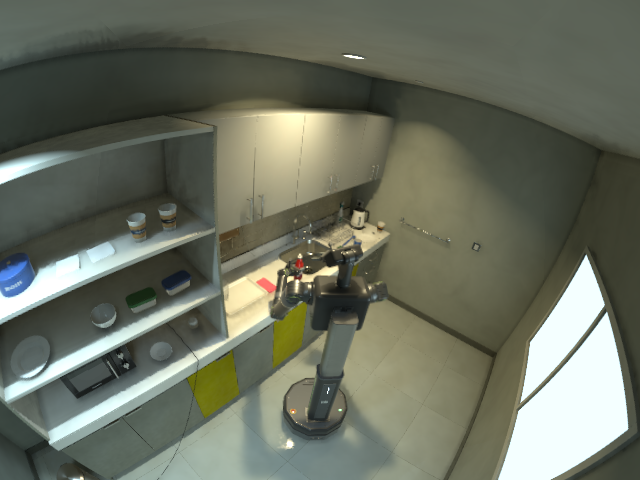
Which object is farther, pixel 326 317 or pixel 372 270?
pixel 372 270

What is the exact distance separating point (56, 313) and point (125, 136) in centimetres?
109.8

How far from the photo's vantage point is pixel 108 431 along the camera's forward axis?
43.44 inches

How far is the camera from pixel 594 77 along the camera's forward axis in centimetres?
34.4

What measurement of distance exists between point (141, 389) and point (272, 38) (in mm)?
1927

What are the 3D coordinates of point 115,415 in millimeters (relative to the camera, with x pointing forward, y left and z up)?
(1107, 1154, -991)

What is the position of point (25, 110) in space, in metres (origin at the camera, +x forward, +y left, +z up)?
(0.717, 1.371, 0.603)

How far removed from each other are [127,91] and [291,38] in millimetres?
904

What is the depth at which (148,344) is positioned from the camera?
5.033 ft

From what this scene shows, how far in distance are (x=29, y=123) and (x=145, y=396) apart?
1578 mm

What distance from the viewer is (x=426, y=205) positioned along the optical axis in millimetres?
2899

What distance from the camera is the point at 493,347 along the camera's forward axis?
9.257 feet

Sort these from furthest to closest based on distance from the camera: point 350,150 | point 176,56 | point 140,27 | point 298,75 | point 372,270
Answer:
point 372,270, point 350,150, point 298,75, point 176,56, point 140,27

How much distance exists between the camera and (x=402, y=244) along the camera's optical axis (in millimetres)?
3247

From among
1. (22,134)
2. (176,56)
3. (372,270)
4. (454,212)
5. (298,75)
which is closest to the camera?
(22,134)

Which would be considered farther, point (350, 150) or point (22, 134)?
point (350, 150)

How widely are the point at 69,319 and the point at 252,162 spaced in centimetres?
138.9

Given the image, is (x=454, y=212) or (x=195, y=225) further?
(x=454, y=212)

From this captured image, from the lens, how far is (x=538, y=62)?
0.459 meters

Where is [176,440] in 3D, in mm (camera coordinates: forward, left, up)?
(1708, 1158, -1618)

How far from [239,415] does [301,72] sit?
113.08 inches

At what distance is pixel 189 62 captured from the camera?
131.7 cm

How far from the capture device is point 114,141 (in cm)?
78.2
